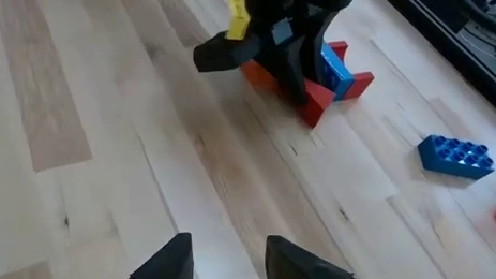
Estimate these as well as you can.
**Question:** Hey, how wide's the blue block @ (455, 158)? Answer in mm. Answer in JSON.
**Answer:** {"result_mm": 34}

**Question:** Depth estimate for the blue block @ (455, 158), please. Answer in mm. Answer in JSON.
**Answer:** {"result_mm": 346}

